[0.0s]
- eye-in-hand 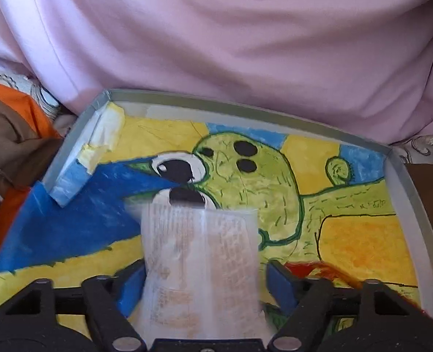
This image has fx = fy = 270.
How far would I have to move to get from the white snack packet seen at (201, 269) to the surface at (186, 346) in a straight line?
I get 10.5 centimeters.
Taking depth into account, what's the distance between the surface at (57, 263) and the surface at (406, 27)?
That's roughly 49.2 centimeters.
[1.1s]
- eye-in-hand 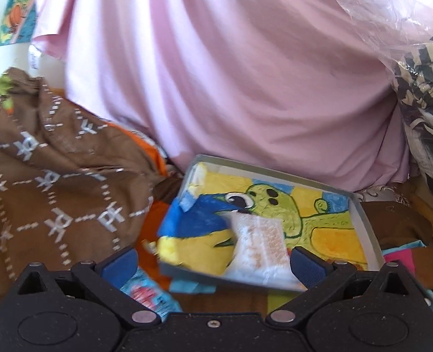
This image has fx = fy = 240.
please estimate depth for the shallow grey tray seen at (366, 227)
That's 38.5 centimeters.
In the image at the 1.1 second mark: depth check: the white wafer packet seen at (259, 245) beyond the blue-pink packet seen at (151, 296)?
yes
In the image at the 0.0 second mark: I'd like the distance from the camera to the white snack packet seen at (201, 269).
Estimated at 16.0 centimeters.
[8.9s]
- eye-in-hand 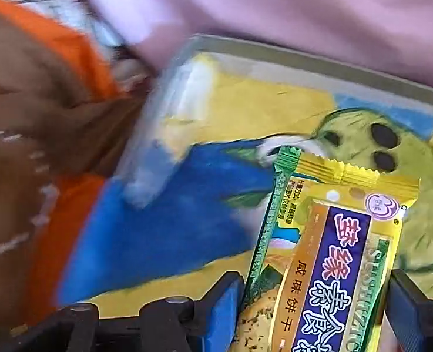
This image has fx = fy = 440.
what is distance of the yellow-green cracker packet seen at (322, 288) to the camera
The depth is 13.7 centimeters.
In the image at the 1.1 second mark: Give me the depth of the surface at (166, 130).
Maybe 44.0 centimeters.
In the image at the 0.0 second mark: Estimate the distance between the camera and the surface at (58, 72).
Estimated at 25.3 centimeters.
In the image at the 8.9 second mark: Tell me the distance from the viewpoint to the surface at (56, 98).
Looks like 26.1 centimeters.
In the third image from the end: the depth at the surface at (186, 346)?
5.7 centimeters, roughly.
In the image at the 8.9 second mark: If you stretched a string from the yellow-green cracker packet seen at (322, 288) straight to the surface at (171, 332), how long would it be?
6.4 centimeters or so.
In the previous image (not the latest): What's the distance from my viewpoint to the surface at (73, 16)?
Estimated at 33.1 centimeters.
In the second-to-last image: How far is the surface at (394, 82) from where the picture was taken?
Roughly 35.0 centimeters from the viewpoint.
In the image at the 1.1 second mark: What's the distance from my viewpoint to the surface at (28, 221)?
It's about 19.9 centimeters away.
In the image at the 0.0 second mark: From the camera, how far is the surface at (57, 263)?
It's about 17.1 centimeters away.
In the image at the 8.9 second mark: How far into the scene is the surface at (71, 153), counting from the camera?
Its depth is about 27.0 centimeters.
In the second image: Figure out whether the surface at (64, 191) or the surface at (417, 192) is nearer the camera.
Going with the surface at (64, 191).
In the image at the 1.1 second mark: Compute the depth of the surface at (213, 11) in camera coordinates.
Depth: 38.4 centimeters.
